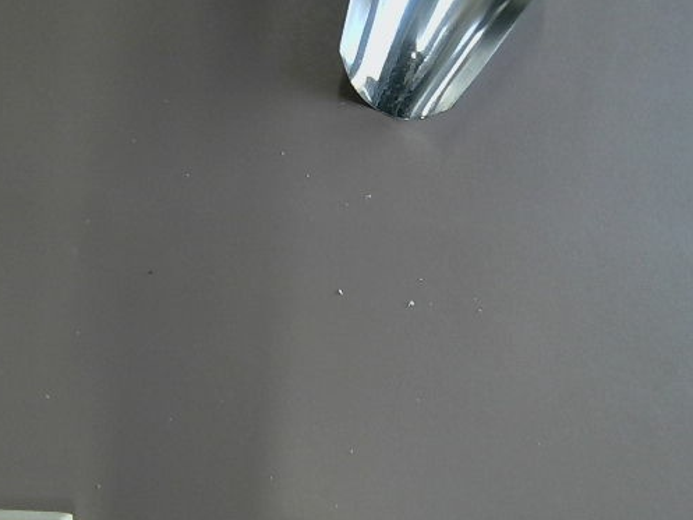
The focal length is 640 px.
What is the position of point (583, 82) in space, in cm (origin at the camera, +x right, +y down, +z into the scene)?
(13.2, -9.9, 36.1)

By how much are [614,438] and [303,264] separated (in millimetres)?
196

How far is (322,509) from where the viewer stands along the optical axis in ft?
1.167

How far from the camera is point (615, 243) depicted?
1.176 ft

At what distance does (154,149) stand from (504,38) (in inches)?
7.84

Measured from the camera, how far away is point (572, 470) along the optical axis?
1.165 ft

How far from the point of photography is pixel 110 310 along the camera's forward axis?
14.14 inches

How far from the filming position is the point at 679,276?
0.358m

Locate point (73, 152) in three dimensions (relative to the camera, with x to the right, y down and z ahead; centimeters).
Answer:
(-15.4, -6.0, 36.2)

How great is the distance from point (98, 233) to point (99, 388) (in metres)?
0.087

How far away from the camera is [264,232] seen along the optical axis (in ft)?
1.181

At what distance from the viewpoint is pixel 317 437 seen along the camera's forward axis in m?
0.357

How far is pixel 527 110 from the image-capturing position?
361 mm

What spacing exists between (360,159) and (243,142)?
6.6cm

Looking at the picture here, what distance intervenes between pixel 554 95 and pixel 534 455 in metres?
0.200

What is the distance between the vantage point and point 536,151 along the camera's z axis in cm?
36.0

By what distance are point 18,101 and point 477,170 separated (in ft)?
0.858

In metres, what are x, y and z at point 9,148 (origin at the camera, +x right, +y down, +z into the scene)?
(-0.191, -0.063, 0.362)
